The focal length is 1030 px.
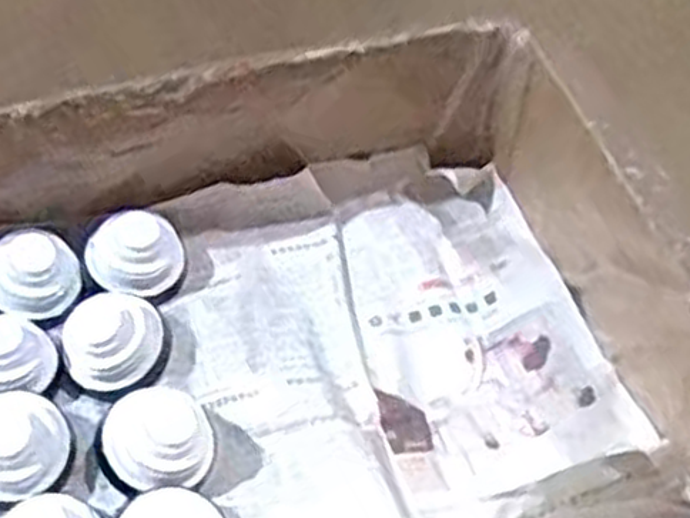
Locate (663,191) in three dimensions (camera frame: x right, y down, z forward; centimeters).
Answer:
(21.5, -4.4, 74.5)

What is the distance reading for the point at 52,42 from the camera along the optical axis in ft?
4.62

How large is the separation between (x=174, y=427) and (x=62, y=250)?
19.9cm

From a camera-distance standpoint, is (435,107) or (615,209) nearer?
(615,209)

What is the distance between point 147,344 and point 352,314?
180 mm

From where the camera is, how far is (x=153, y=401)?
74.2cm

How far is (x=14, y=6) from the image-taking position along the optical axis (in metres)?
1.41

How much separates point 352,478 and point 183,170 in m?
0.29

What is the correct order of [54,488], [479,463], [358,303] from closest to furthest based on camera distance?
1. [54,488]
2. [479,463]
3. [358,303]

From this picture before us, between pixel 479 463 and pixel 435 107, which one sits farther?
pixel 435 107

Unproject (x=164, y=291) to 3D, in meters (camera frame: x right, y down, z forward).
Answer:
(-0.149, 0.027, 0.843)

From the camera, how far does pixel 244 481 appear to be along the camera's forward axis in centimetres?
75.2

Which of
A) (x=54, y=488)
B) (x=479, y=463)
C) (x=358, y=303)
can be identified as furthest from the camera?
(x=358, y=303)

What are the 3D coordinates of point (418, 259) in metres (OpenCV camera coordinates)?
(0.062, 0.001, 0.905)

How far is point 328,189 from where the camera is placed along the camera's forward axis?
0.92 metres

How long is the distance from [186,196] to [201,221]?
0.03 meters

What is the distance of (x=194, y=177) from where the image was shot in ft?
2.83

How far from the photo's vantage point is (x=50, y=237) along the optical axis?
0.82 metres

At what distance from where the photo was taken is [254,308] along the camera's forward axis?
2.808 ft

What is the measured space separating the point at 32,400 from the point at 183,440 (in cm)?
11.9

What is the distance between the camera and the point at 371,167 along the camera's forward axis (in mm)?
920

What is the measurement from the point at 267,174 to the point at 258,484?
276 millimetres

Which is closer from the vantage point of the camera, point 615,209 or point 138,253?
point 615,209
